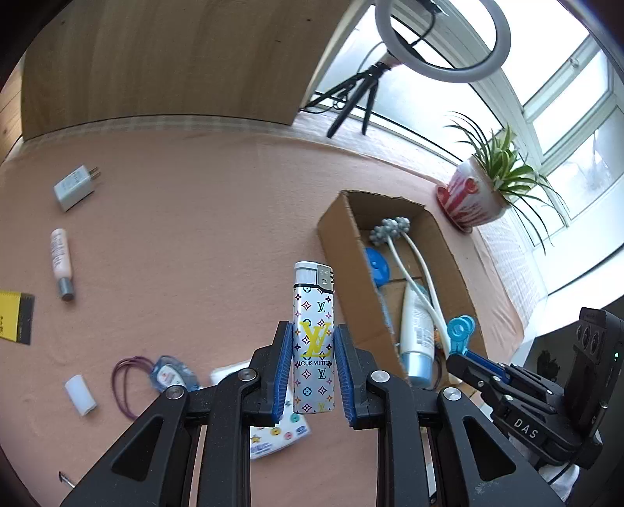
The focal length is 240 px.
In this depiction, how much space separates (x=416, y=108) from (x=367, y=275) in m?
0.66

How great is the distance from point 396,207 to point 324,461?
31.1 cm

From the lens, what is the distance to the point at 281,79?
30.8cm

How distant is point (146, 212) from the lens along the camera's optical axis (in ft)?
0.69

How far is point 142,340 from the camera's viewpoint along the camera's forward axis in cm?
15.9

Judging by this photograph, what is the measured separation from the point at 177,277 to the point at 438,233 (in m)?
0.33

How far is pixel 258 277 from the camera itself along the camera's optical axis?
234 millimetres

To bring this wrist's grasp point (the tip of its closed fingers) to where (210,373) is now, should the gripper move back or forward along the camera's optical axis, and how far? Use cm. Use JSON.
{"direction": "forward", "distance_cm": 4.3}

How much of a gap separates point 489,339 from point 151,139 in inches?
26.76

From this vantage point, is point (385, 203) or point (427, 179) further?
point (427, 179)

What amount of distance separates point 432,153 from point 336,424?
856 millimetres

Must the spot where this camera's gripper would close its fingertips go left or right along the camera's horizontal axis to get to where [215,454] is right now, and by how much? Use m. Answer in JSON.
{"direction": "left", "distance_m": 0.022}

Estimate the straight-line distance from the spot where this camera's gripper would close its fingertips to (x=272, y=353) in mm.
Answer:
48

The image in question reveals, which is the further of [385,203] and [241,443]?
[385,203]

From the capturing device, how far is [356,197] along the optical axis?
26.8 cm

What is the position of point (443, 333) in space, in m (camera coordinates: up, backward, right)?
(-0.089, -0.258, 0.167)

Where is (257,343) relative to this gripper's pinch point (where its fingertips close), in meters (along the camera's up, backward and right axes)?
(-0.038, -0.073, -0.046)

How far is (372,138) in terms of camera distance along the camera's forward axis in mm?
520

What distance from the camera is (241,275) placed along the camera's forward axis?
0.748 feet

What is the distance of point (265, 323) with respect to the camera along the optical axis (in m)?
0.21

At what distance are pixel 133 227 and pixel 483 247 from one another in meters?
0.74

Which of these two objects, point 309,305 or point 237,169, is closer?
point 309,305

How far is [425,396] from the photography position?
0.207 ft

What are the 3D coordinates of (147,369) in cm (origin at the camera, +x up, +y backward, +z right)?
(-8.9, -15.0, -13.4)

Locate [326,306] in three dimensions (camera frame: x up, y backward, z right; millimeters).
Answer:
(-21, -113, 8)

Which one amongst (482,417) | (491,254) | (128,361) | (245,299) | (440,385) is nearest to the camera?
(482,417)

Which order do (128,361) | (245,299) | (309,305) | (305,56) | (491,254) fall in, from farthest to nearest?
(491,254) → (305,56) → (245,299) → (128,361) → (309,305)
